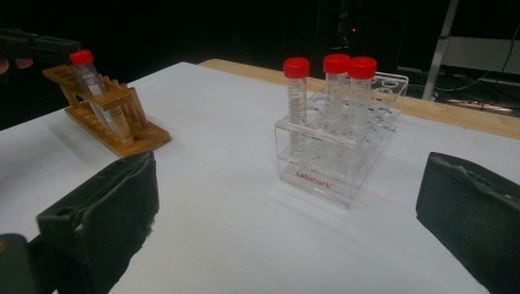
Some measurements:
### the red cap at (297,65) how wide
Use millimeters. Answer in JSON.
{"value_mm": 21}

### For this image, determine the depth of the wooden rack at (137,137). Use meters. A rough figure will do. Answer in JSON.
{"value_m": 0.37}

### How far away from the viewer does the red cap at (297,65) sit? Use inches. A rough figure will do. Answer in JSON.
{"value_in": 8}

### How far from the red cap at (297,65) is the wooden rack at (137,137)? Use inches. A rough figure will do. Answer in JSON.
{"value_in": 10}

